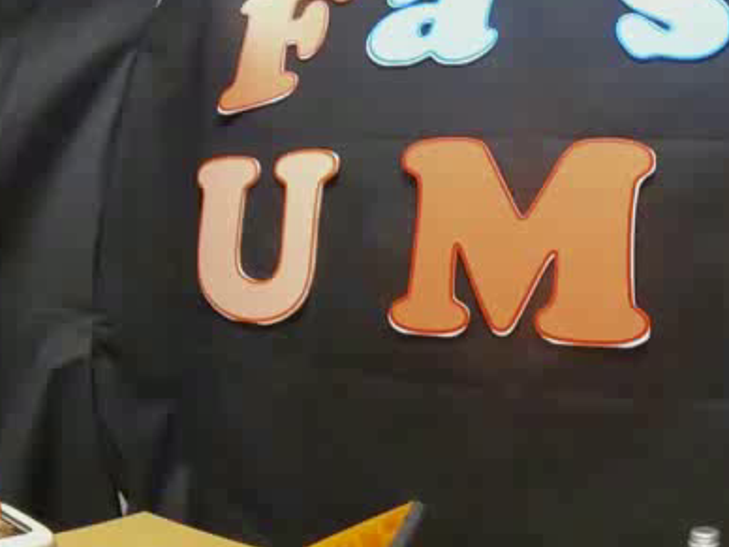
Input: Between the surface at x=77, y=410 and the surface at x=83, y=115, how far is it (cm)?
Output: 68.8cm
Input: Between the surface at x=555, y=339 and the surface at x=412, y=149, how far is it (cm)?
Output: 39.2cm
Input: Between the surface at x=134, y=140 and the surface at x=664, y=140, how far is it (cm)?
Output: 104.7cm
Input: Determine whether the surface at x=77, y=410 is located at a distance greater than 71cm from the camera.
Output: yes
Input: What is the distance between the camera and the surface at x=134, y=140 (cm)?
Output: 124.6cm
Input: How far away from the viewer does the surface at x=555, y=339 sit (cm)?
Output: 78.8cm
